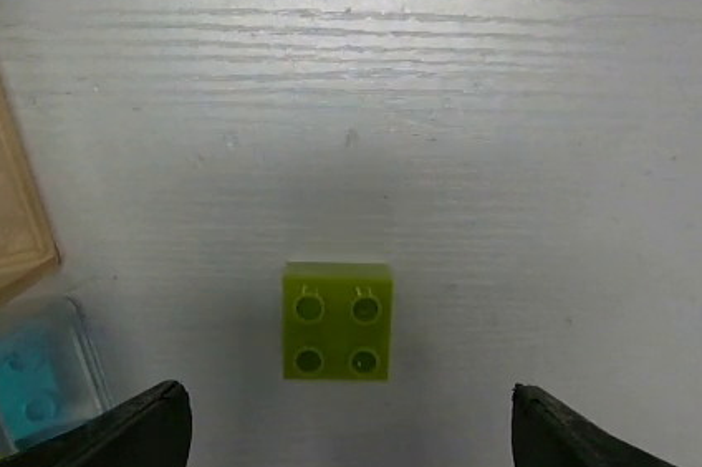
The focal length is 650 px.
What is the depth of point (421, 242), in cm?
20.1
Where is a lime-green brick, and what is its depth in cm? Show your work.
Position in the image: (338, 303)
Endpoints: (284, 320), (392, 322)
Span in pixels = sqrt((392 - 284)^2 + (322 - 320)^2) = 108 px
Real span: about 3.1 cm
Depth = focal length * real span / span in pixels = 650 * 3.1 / 108 = 18.7 cm
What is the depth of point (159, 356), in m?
0.209
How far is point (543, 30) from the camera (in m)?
0.184
